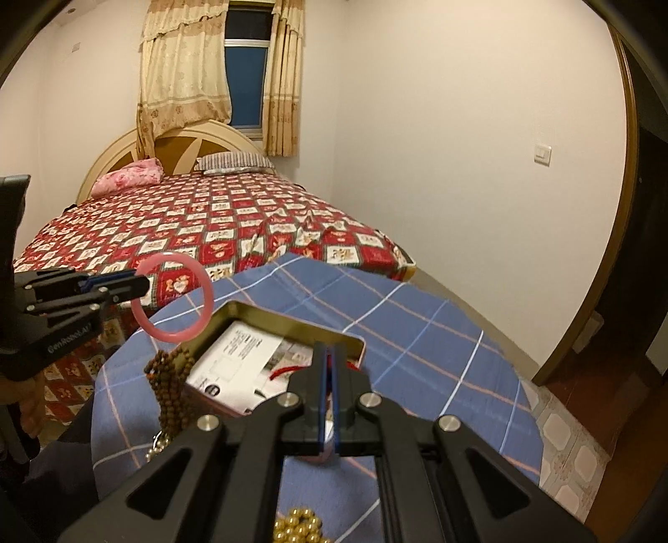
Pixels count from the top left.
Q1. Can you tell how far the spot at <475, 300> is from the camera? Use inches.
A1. 52.4 inches

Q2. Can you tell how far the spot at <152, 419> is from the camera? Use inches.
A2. 8.2 inches

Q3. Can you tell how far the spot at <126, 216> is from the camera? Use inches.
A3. 33.2 inches

